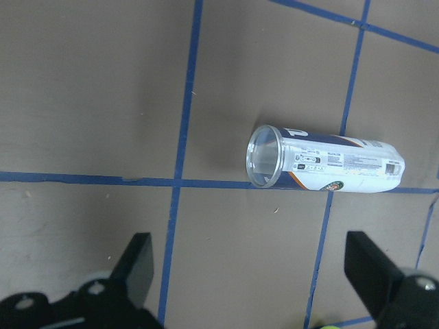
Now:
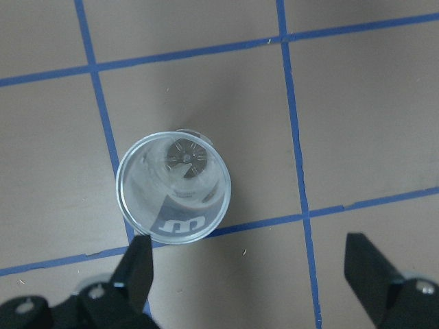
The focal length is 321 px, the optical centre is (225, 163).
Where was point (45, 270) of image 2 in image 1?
[68, 185]
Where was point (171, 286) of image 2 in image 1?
[201, 232]
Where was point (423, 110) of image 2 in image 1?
[428, 125]
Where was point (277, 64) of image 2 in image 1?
[352, 45]
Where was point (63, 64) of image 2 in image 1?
out of view
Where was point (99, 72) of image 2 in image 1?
out of view
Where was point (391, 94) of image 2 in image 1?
[414, 105]
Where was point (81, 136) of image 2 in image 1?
[163, 42]
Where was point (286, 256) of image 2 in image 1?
[307, 223]
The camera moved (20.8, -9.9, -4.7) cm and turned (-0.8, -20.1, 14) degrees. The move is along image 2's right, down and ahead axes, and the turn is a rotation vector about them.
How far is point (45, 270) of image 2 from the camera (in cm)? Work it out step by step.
Match in image 1: (68, 185)
Lens distortion: small
Corrected for the turn = (68, 185) rotated by (0.8, 20.1, -14) degrees = (199, 199)
Parallax in x = 199 - 45 = 154 px
Pixels from centre = 199 - 225 = -26 px
Depth = (focal length * move right - pixels from centre * move ahead) / parallax = (321 * 20.8 - (-26) * (-4.7)) / 154 = (6676.8 - 122.2) / 154 = 6554.6 / 154 = 42.6 cm
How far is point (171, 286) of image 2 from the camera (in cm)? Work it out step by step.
Match in image 1: (201, 232)
Lens distortion: small
Corrected for the turn = (201, 232) rotated by (0.8, 20.1, -14) degrees = (333, 220)
Parallax in x = 333 - 171 = 162 px
Pixels from centre = 333 - 225 = 108 px
Depth = (focal length * move right - pixels from centre * move ahead) / parallax = (321 * 20.8 - 108 * (-4.7)) / 162 = (6676.8 - (-507.6)) / 162 = 7184.4 / 162 = 44.3 cm
